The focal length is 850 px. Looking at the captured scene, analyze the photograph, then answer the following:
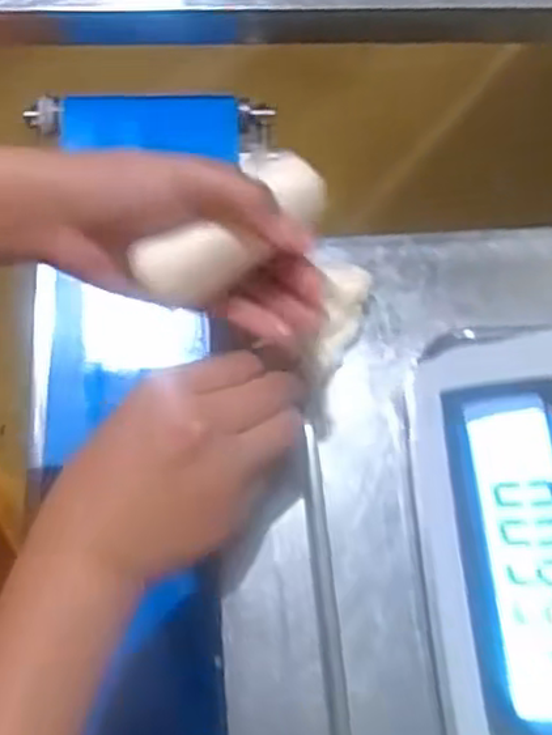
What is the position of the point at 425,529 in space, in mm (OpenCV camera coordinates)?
(65, 69, 409)

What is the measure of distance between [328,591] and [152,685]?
0.204m

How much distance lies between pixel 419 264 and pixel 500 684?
20.7cm

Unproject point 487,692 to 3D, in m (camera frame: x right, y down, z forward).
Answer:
(0.083, 0.128, 0.386)

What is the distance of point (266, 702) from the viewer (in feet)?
1.360

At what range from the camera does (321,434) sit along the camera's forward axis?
1.411 feet

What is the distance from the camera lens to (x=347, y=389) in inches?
16.62

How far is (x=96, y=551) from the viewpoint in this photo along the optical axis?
1.217 ft

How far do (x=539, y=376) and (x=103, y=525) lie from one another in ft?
0.645

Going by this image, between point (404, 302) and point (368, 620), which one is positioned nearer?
point (368, 620)

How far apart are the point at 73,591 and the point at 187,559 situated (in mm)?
51

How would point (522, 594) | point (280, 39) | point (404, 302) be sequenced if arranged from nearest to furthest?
1. point (522, 594)
2. point (404, 302)
3. point (280, 39)

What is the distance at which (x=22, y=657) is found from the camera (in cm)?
36.1

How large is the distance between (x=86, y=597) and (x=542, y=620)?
7.31 inches

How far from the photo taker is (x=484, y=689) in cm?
38.7

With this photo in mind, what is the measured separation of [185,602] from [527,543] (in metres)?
0.265

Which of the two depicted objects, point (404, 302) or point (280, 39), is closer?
point (404, 302)

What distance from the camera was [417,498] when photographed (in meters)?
0.412

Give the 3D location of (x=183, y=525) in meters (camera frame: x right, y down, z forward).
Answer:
(-0.041, 0.065, 0.380)

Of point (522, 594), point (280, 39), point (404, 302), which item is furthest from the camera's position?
point (280, 39)

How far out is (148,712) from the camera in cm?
57.0

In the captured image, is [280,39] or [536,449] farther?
[280,39]

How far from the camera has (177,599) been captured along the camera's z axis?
0.582 metres
